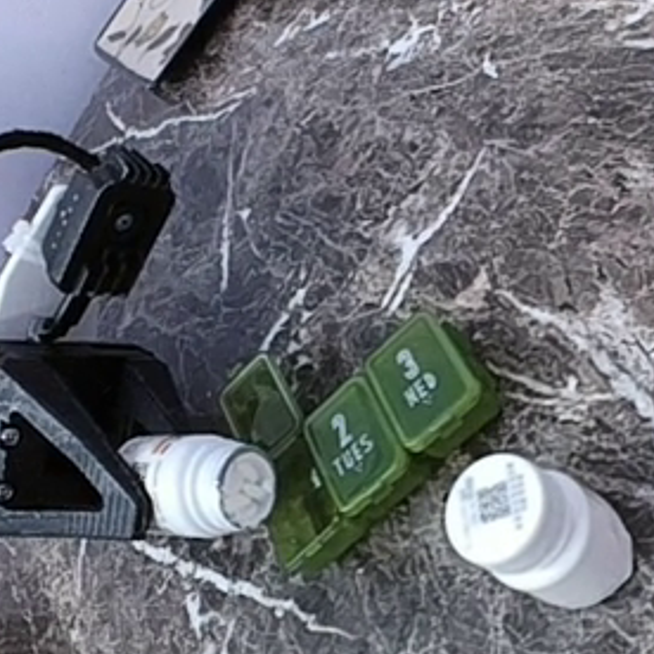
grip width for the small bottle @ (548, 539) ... 27mm.
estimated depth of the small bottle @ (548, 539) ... 173mm.
